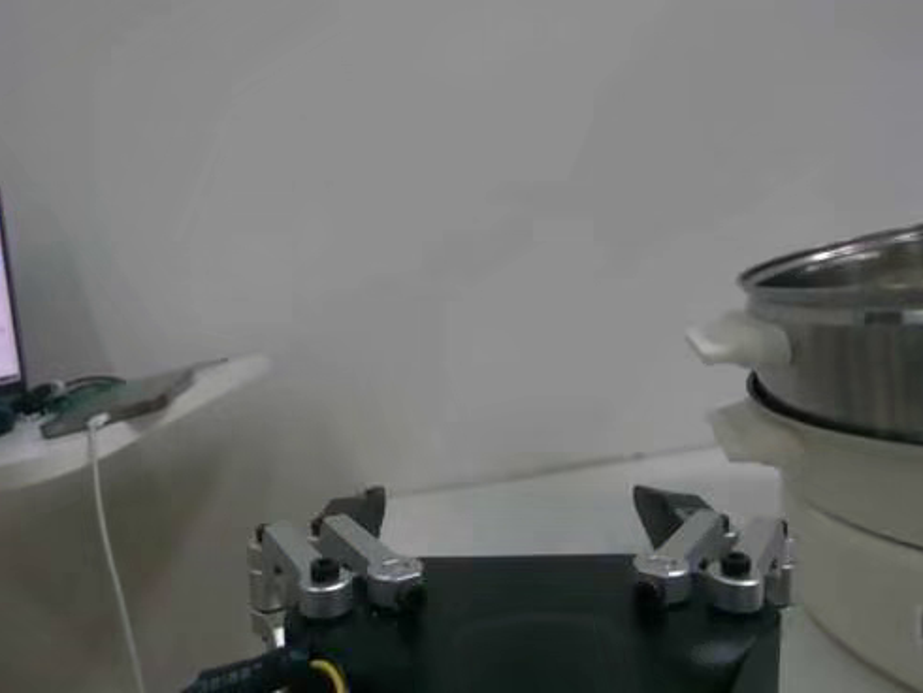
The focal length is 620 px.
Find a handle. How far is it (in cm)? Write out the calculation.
Position in the image: (739, 339)
Endpoints: (688, 339), (788, 339)
Apparent span = 788 − 688 = 100 px
Real span ≈ 5.7 cm
Depth = focal length × real span / apparent span = 620 × 5.7 / 100 = 35.3 cm
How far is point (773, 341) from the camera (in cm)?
33.5
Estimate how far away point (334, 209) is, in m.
0.719
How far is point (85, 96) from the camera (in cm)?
73.3
